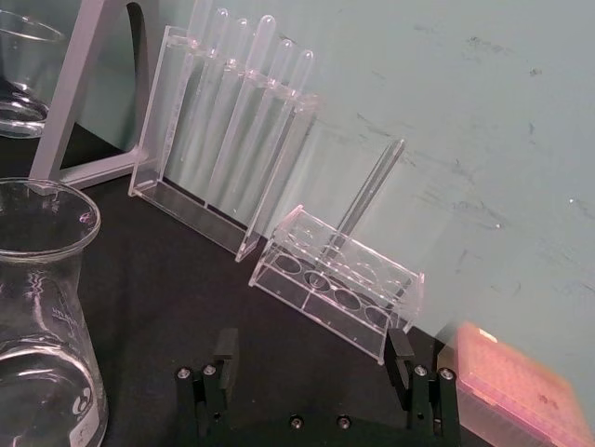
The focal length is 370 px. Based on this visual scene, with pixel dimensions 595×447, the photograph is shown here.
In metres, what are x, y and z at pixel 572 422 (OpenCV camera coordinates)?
(0.239, 0.171, 0.314)

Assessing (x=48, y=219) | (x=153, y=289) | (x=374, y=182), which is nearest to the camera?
(x=48, y=219)

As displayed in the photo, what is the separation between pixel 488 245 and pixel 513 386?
133mm

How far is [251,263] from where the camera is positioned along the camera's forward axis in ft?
1.325

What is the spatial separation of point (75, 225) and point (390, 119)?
303mm

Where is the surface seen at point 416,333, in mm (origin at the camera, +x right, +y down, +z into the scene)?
(139, 127, 421)

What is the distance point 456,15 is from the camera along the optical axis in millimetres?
316

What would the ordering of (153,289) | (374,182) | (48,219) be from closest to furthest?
(48,219), (153,289), (374,182)

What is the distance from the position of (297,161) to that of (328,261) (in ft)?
0.390

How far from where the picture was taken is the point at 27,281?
130mm

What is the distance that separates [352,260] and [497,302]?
15.9 centimetres

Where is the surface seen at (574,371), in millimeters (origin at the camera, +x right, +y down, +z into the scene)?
(295, 156, 384)

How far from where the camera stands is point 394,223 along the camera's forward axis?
15.74 inches

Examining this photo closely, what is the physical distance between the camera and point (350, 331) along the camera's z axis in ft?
1.224

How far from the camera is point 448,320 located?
415mm

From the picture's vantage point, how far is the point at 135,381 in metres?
0.246

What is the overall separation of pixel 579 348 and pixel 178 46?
502 millimetres

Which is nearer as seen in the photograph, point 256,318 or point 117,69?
point 256,318

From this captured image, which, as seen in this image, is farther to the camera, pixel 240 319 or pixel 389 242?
pixel 389 242

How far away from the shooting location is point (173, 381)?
0.257m

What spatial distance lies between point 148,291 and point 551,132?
0.378 metres

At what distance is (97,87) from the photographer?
48.1 centimetres

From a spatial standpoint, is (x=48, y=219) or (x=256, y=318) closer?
(x=48, y=219)
